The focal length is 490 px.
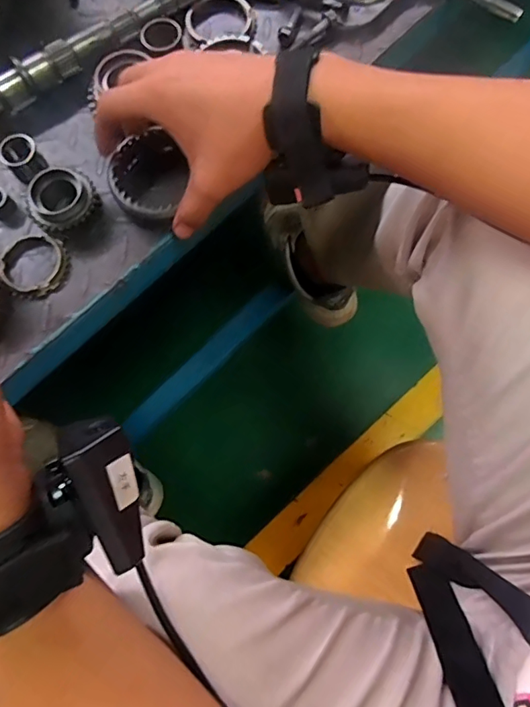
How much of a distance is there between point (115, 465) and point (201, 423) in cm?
80.3

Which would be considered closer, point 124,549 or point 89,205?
point 124,549

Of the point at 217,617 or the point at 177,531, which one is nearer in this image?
the point at 217,617

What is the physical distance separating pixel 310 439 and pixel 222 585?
0.798 meters

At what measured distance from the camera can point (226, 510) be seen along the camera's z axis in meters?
0.965

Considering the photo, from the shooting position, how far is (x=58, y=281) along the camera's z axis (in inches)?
15.24

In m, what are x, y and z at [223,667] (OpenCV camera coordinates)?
(-0.023, 0.174, 0.277)

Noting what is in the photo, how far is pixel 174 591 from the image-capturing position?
284mm

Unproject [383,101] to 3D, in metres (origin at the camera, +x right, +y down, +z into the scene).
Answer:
(0.067, -0.143, 0.279)

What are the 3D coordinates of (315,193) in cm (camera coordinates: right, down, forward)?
(3.0, -9.7, 29.9)

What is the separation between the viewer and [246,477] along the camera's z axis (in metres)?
1.015

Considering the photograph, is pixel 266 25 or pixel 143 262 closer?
pixel 143 262

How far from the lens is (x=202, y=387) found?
1.047 m

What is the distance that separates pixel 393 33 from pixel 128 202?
0.946ft

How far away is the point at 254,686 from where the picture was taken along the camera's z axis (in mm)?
284

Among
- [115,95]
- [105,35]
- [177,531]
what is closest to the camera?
[115,95]

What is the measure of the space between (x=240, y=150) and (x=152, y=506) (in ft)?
1.815

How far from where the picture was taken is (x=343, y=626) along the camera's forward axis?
1.237 ft

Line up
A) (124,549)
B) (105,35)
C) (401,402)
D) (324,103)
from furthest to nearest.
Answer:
(401,402) → (105,35) → (324,103) → (124,549)

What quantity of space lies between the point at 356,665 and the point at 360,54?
1.634ft

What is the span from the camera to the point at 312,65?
11.35 inches

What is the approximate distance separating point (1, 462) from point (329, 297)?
59.8 cm

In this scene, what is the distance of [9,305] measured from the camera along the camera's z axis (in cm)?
37.9
